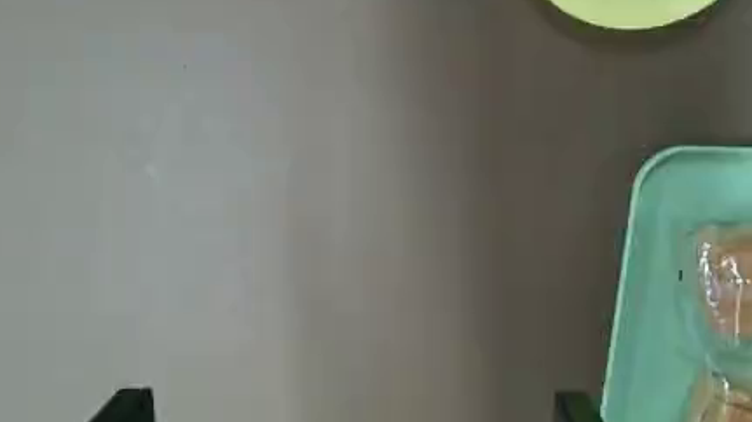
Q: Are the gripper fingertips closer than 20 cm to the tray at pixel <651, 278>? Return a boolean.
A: False
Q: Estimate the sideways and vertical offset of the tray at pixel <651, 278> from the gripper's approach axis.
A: Right: 19.9 cm, then down: 6.8 cm
